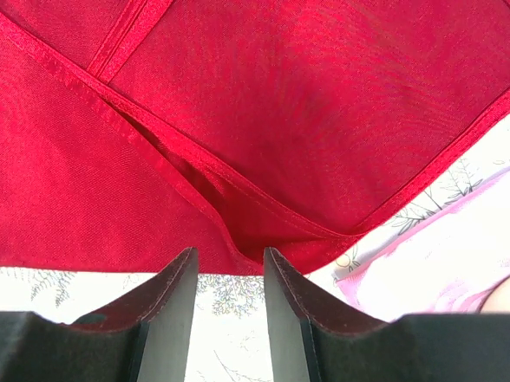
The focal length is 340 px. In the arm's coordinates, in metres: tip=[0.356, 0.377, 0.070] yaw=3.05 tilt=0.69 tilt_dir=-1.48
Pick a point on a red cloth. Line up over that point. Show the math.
Red cloth: at (133, 132)
Going straight down, the gripper lands at: (243, 228)
Gap right in the picture ≈ -0.063 m
Gap up in the picture ≈ 0.054 m
Picture right, in the arm's axes = (cos(yaw), sin(yaw)) = (cos(3.05), sin(3.05)) = (-0.996, 0.091)
Picture up, in the arm's axes = (-sin(yaw), cos(yaw)) = (-0.091, -0.996)
Move = gap right · picture right + gap up · picture up = -0.063 · (-0.996, 0.091) + 0.054 · (-0.091, -0.996) = (0.058, -0.060) m
Goal = tip + move = (0.356, 0.377) + (0.058, -0.060) = (0.414, 0.317) m
Distance to move = √(0.058² + (-0.060)²) = 0.083 m
Lined up already (within 0.02 m)? 0.083 ≥ 0.02, so no
